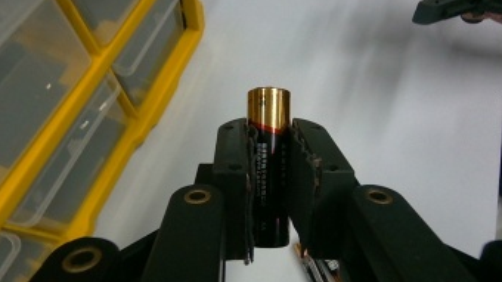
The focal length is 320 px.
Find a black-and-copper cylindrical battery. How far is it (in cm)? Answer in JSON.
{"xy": [267, 99], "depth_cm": 8.9}
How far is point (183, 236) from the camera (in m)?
0.06
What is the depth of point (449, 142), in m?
0.33
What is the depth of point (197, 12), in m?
0.33
